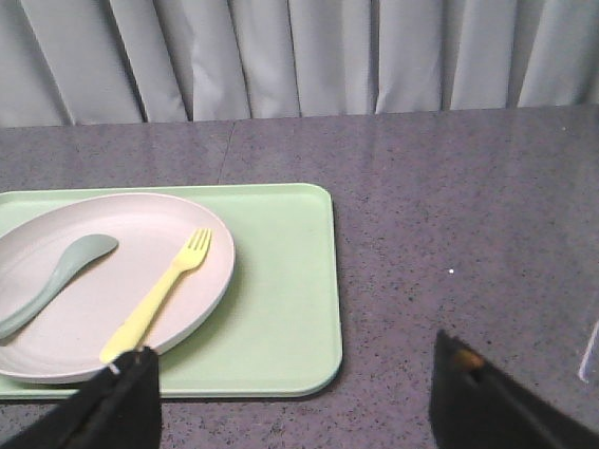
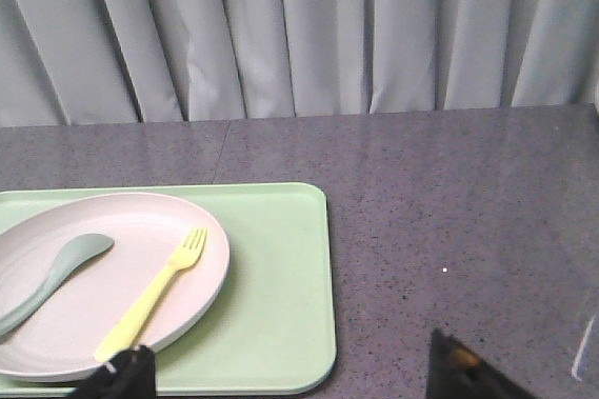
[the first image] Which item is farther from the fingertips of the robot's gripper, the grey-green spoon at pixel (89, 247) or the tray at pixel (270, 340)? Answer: grey-green spoon
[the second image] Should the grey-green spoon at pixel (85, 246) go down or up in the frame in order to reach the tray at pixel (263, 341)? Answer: down
